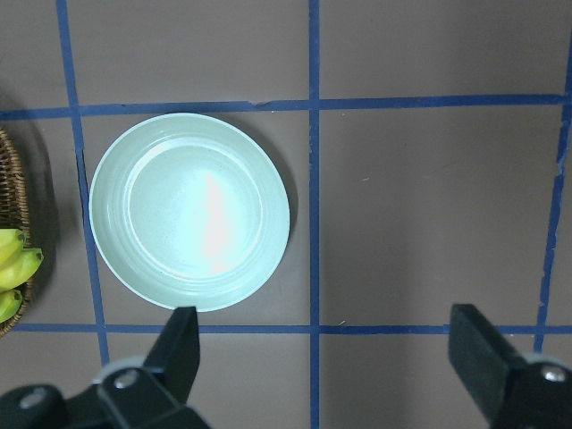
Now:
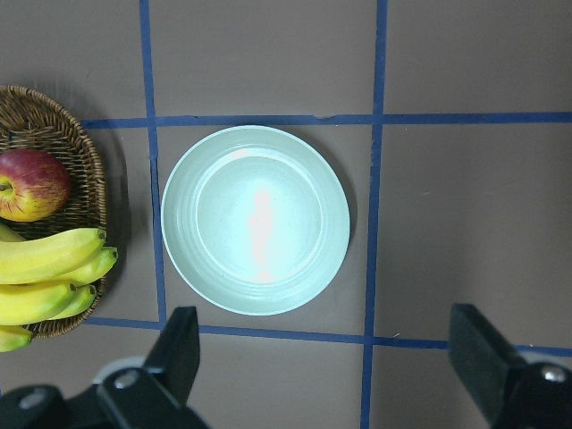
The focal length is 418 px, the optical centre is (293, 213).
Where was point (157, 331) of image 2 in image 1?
[95, 333]
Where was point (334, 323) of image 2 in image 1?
[280, 314]
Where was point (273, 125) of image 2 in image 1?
[206, 113]
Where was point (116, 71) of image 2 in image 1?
[32, 57]
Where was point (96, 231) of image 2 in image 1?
[15, 231]
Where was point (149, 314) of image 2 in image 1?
[85, 316]
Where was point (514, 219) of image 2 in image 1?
[451, 202]
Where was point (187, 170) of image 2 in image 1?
[115, 162]
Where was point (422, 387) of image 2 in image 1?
[369, 372]
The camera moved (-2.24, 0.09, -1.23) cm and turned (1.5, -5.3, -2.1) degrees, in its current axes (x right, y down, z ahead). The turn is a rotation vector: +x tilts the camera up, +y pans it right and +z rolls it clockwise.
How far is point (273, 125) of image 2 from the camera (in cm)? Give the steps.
Same point in image 1: (206, 113)
Lens distortion: small
With the camera's turn undone = (206, 113) rotated by (-1.5, 5.3, 2.1) degrees = (250, 123)
Shift in x = 250 − 273 = -23 px
Pixels from centre = 250 − 293 = -43 px
Depth = (focal length × move right − pixels from centre × move ahead) ÷ shift = (418 × (-2.24) − (-43) × (-1.23)) ÷ (-23) = (-936.32 − 52.89) ÷ (-23) = -989.21 ÷ (-23) = 43.0 cm
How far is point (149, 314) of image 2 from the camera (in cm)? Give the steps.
Same point in image 1: (85, 316)
Lens distortion: small
With the camera's turn undone = (85, 316) rotated by (-1.5, 5.3, 2.1) degrees = (126, 316)
Shift in x = 126 − 149 = -23 px
Pixels from centre = 126 − 293 = -167 px
Depth = (focal length × move right − pixels from centre × move ahead) ÷ shift = (418 × (-2.24) − (-167) × (-1.23)) ÷ (-23) = (-936.32 − 205.41) ÷ (-23) = -1141.73 ÷ (-23) = 49.6 cm
